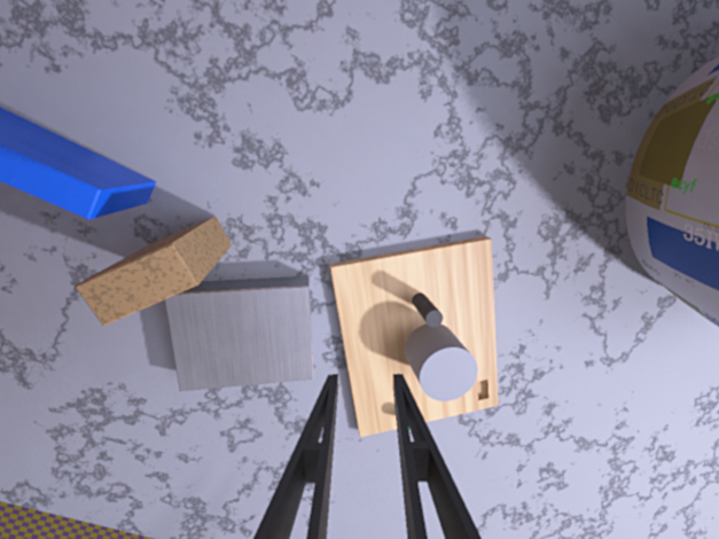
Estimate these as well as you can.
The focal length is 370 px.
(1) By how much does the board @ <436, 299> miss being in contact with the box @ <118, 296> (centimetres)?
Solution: 6.0
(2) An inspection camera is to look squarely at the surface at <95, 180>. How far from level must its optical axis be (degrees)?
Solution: 1
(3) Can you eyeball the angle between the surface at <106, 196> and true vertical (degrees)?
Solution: 0
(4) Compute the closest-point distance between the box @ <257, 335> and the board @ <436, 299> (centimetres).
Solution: 1.4
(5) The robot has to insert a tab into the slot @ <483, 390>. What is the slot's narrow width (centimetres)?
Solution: 0.8
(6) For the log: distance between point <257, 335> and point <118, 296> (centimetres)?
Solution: 8.4
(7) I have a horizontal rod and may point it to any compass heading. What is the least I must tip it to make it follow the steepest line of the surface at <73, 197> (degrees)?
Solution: 0
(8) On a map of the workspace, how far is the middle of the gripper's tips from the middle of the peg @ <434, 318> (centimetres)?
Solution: 6.3
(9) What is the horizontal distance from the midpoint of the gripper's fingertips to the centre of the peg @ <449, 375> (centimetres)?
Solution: 9.2
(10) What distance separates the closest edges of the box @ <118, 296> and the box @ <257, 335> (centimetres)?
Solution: 0.7
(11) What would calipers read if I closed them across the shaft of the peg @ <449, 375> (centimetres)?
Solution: 3.6
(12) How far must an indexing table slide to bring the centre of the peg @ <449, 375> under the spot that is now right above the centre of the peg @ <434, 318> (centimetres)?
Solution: 3.6
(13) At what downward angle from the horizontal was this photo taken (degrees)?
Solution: 72
